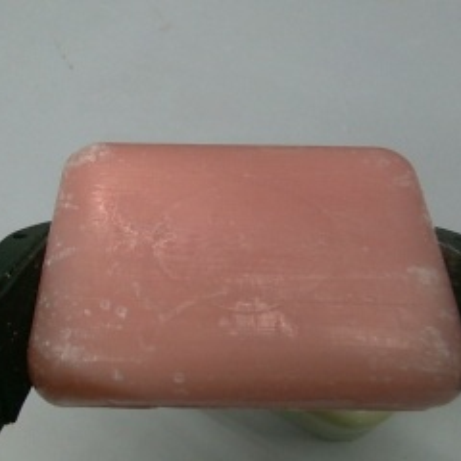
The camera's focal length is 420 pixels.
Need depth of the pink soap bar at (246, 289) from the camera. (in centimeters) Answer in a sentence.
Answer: The pink soap bar at (246, 289) is at a depth of 7.0 centimeters.
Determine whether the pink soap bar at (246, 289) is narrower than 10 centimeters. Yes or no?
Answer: yes
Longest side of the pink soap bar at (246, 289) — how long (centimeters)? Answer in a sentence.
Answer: The longest visible dimension of the pink soap bar at (246, 289) is 7.1 centimeters.
